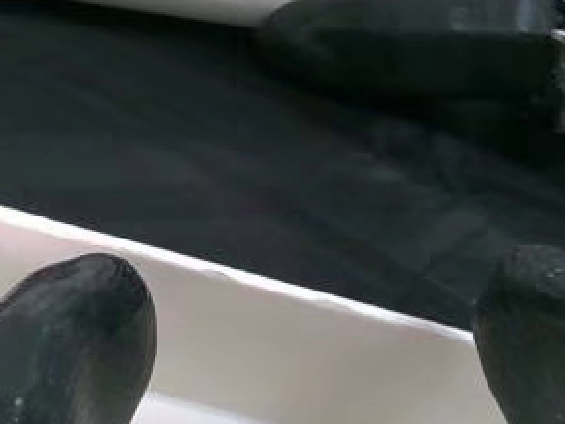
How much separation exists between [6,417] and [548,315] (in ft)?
0.178

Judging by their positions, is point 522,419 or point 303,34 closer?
point 522,419

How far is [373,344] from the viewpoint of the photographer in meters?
0.116

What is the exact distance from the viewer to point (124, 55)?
0.201 meters

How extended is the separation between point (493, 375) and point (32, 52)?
0.466 feet

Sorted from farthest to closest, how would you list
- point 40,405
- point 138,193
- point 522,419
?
point 138,193 > point 522,419 > point 40,405

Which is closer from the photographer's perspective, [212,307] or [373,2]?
[212,307]

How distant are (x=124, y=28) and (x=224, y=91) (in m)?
0.034

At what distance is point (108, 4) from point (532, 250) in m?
0.145

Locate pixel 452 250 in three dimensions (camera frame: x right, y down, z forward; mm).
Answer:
(37, 8, 177)

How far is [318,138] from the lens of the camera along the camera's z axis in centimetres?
19.5

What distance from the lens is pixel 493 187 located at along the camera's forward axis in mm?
197

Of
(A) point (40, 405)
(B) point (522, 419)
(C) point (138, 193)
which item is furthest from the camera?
(C) point (138, 193)

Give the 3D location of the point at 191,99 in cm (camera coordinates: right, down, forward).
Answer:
(-2.2, -2.7, 19.5)

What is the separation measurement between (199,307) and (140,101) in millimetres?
87

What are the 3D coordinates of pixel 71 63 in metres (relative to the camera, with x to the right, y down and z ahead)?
(-0.052, -0.036, 0.194)

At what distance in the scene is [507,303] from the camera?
9.3cm

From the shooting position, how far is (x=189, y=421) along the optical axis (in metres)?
0.123

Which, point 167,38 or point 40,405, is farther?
point 167,38

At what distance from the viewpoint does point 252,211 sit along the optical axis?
0.562 ft

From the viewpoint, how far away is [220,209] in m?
0.169

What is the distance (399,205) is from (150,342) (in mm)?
100

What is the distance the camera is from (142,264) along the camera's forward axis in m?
0.113
